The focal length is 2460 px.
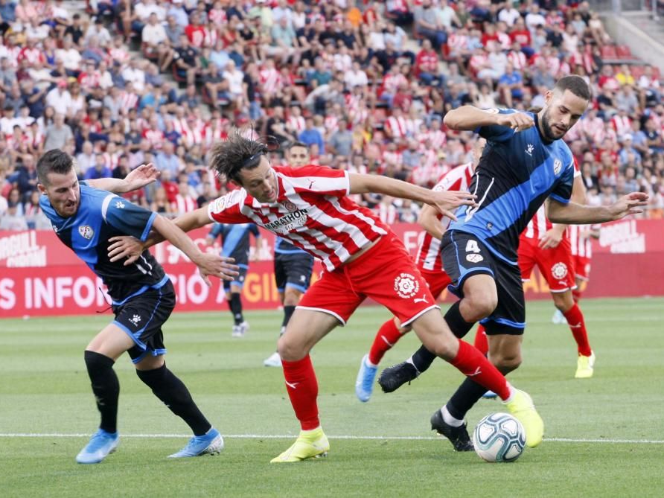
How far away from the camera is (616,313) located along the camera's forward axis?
4495 centimetres

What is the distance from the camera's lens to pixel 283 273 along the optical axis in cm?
2985

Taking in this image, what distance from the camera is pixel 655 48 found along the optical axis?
74209mm

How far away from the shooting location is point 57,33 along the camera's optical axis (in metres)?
55.2

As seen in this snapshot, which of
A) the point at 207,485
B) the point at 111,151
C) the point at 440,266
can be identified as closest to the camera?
the point at 207,485

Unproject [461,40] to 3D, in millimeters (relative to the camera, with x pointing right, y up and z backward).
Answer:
(3546, 5722, -67611)

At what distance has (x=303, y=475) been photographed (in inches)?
557

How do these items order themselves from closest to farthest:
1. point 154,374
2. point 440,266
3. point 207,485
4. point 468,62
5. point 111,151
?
point 207,485
point 154,374
point 440,266
point 111,151
point 468,62

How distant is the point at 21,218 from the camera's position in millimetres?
47182

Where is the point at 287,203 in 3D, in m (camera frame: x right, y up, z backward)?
(-0.27, 0.27, -14.87)

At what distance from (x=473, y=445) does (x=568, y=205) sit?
214 cm

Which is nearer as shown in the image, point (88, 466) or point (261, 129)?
point (88, 466)

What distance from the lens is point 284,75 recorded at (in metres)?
60.6

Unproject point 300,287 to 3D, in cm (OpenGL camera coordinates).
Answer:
(-37, -46, -2910)

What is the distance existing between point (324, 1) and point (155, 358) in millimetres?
50401

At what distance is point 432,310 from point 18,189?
33683 mm

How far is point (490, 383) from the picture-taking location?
49.3 feet

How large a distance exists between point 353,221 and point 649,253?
4010 cm

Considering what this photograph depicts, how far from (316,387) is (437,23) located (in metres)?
53.5

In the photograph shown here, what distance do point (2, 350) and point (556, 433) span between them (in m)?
18.7

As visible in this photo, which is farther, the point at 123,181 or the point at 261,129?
the point at 261,129

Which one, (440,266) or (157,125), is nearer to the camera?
(440,266)

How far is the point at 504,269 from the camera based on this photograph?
16.2 metres
